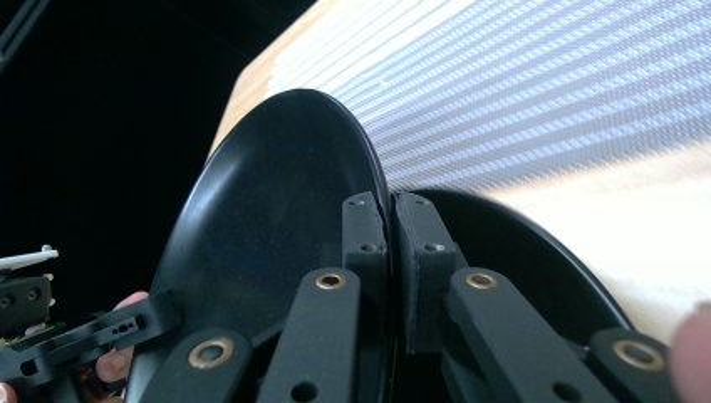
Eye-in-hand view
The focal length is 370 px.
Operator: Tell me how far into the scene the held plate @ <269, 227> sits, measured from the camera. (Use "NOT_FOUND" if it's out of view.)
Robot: 186 mm
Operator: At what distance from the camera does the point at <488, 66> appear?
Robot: 221 mm
